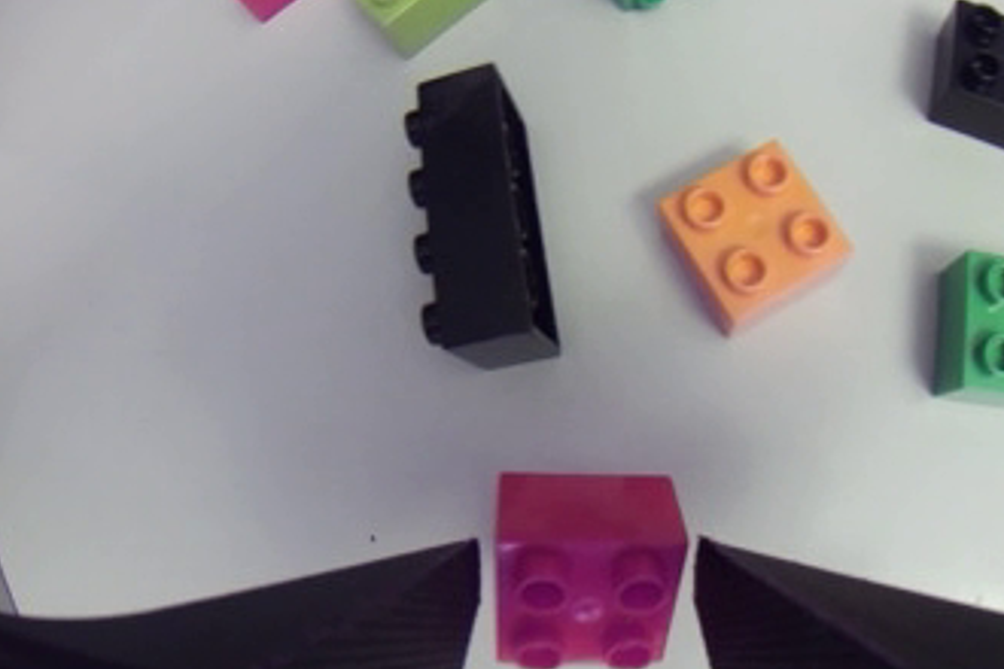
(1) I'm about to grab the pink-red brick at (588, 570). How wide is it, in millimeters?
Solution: 37
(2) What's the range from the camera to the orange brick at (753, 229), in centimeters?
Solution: 14.2
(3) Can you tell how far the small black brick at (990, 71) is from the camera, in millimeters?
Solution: 140
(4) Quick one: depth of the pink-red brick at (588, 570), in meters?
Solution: 0.133
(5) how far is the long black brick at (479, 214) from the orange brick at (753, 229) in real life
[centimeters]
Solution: 5.7
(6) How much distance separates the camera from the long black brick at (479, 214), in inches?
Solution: 5.4
